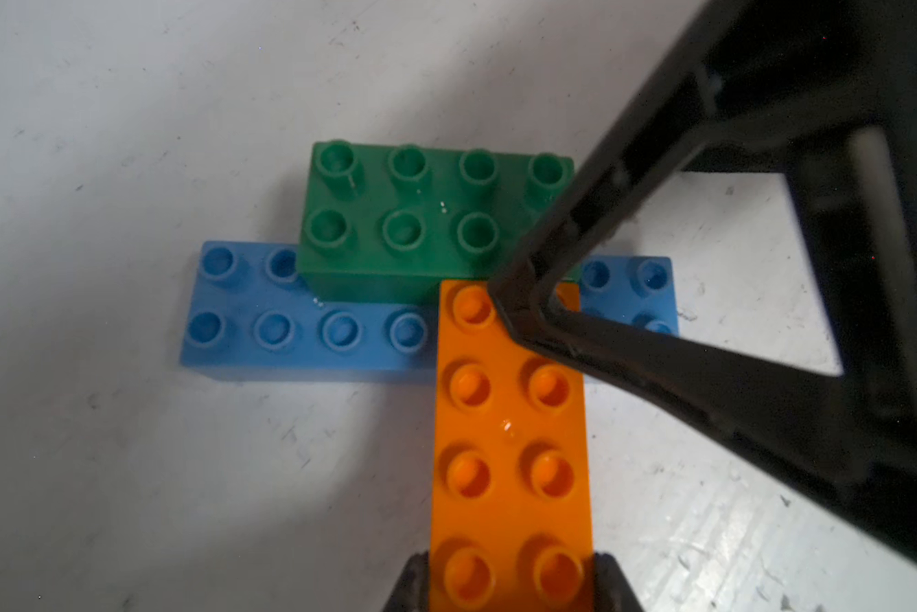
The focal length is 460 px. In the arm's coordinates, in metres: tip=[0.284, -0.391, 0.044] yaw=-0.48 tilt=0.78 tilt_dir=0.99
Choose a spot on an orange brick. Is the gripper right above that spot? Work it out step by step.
Orange brick: pixel (510, 454)
Spot straight below the gripper: (509, 574)
Offset right in the image ≈ 0.000 m
Offset up in the image ≈ 0.021 m
Image right, in the arm's axes = (cos(yaw), sin(yaw)) = (cos(-0.48), sin(-0.48)) = (0.887, -0.462)
Image up, in the arm's axes = (-sin(yaw), cos(yaw)) = (0.462, 0.887)
Move = offset right · image right + offset up · image up = 0.000 · (0.887, -0.462) + 0.021 · (0.462, 0.887) = (0.010, 0.019) m
New position = tip + move = (0.284, -0.391) + (0.010, 0.019) = (0.294, -0.372) m
Length of the move = √(0.010² + 0.019²) = 0.021 m
Lined up (within 0.02 m)? 0.021 ≥ 0.02, so no
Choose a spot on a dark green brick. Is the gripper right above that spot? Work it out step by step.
Dark green brick: pixel (424, 217)
Spot straight below the gripper: (509, 574)
Offset right in the image ≈ -0.019 m
Offset up in the image ≈ 0.070 m
Image right, in the arm's axes = (cos(yaw), sin(yaw)) = (cos(-0.48), sin(-0.48)) = (0.887, -0.462)
Image up, in the arm's axes = (-sin(yaw), cos(yaw)) = (0.462, 0.887)
Move = offset right · image right + offset up · image up = -0.019 · (0.887, -0.462) + 0.070 · (0.462, 0.887) = (0.015, 0.071) m
New position = tip + move = (0.284, -0.391) + (0.015, 0.071) = (0.299, -0.320) m
Length of the move = √(0.015² + 0.071²) = 0.073 m
Lined up (within 0.02 m)? 0.073 ≥ 0.02, so no
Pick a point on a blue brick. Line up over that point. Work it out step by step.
Blue brick: pixel (294, 330)
Spot straight below the gripper: (509, 574)
Offset right in the image ≈ -0.050 m
Offset up in the image ≈ 0.048 m
Image right, in the arm's axes = (cos(yaw), sin(yaw)) = (cos(-0.48), sin(-0.48)) = (0.887, -0.462)
Image up, in the arm's axes = (-sin(yaw), cos(yaw)) = (0.462, 0.887)
Move = offset right · image right + offset up · image up = -0.050 · (0.887, -0.462) + 0.048 · (0.462, 0.887) = (-0.022, 0.066) m
New position = tip + move = (0.284, -0.391) + (-0.022, 0.066) = (0.262, -0.325) m
Length of the move = √((-0.022)² + 0.066²) = 0.070 m
Lined up before the move (within 0.02 m)? 0.070 ≥ 0.02, so no
